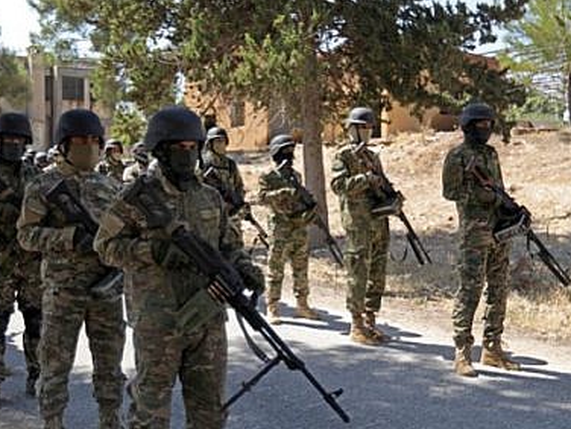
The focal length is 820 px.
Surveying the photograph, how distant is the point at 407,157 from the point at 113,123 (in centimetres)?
1049

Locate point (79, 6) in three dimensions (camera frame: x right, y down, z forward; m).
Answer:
(-3.47, -3.49, 13.78)

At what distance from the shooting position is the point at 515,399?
5.81 metres

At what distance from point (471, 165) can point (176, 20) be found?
8067 millimetres

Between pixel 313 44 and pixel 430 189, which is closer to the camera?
pixel 313 44

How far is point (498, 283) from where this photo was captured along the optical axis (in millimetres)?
6698

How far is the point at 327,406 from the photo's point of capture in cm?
562

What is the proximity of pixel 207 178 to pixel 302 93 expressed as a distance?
4887 millimetres

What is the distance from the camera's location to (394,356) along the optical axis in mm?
7051

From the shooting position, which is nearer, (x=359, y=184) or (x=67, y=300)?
(x=67, y=300)

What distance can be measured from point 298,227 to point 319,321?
1034 millimetres

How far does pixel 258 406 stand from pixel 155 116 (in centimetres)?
261

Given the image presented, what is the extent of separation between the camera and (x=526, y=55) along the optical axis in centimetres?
2614

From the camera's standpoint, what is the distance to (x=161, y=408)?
3.73 m

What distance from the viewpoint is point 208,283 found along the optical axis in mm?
3562

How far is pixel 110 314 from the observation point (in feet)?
15.4

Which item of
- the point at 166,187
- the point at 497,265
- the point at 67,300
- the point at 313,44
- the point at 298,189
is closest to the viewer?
the point at 166,187

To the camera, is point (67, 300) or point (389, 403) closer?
point (67, 300)

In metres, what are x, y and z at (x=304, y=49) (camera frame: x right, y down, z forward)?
(0.25, -2.24, 11.26)

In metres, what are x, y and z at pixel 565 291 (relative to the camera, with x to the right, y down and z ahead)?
(3.31, 0.91, 9.80)

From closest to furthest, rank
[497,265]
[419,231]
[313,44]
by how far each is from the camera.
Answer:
[497,265] → [313,44] → [419,231]

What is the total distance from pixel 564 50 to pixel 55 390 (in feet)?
75.2

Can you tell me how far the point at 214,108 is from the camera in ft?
45.5
